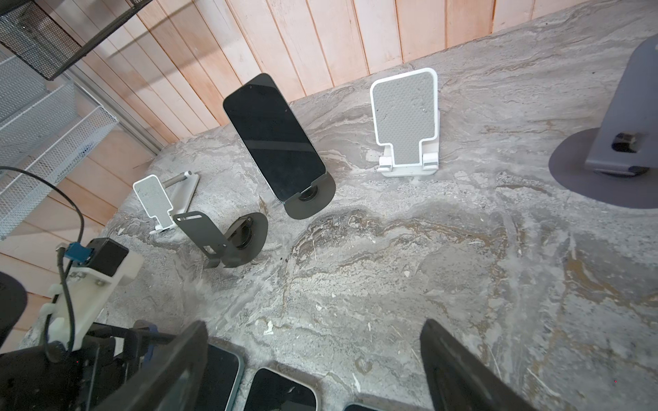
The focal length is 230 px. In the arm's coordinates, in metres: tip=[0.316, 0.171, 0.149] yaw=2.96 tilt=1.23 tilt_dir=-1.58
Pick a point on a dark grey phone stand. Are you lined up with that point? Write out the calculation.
Dark grey phone stand: at (247, 226)
Going straight down, the gripper lands at: (382, 373)
Error right in the image ≈ -0.161 m
Error up in the image ≈ 0.179 m
Image right, in the arm's axes = (cos(yaw), sin(yaw)) = (cos(2.96), sin(2.96)) = (-0.984, 0.181)
Image up, in the arm's axes = (-sin(yaw), cos(yaw)) = (-0.181, -0.984)
Move = error right × image right + error up × image up = -0.161 × (-0.984, 0.181) + 0.179 × (-0.181, -0.984) = (0.126, -0.205) m
Target = tip + move = (0.316, 0.171) + (0.126, -0.205) = (0.442, -0.034) m
Length of the move = √(0.126² + (-0.205)²) = 0.241 m
Lined up (within 0.02 m)? 0.241 ≥ 0.02, so no
